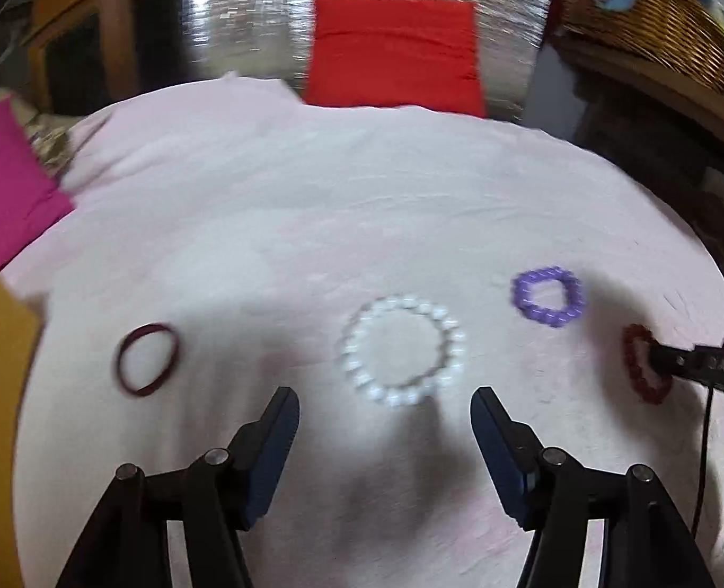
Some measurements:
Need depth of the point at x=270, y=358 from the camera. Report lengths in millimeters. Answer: 165 millimeters
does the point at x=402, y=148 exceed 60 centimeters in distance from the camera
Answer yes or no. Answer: No
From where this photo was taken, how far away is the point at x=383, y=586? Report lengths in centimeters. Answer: 8.9 centimeters
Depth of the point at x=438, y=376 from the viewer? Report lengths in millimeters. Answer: 155 millimeters
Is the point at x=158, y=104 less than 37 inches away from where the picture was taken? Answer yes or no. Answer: Yes
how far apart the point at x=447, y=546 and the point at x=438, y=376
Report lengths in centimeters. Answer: 8.3 centimeters
